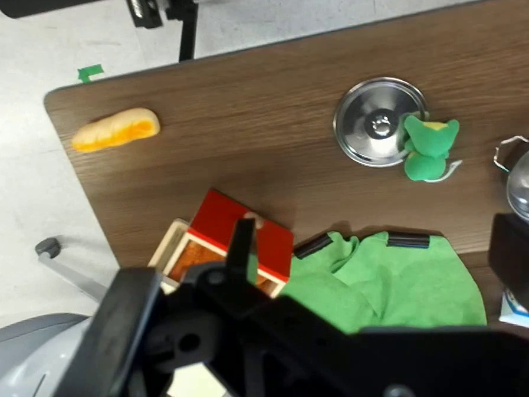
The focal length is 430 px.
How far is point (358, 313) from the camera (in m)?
0.56
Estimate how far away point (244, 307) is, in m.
0.10
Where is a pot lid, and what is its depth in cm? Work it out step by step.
Position in the image: (364, 122)
Edges: (355, 161), (399, 78)
Size in pixels = sqrt((399 - 355)**2 + (161 - 78)**2) = 94 px
Real size ~ 10.0 cm
Depth = focal length * real size / size in pixels = 430 * 10.0 / 94 = 45.7 cm
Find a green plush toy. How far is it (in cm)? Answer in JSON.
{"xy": [429, 145], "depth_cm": 43.8}
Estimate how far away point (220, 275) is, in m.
0.11
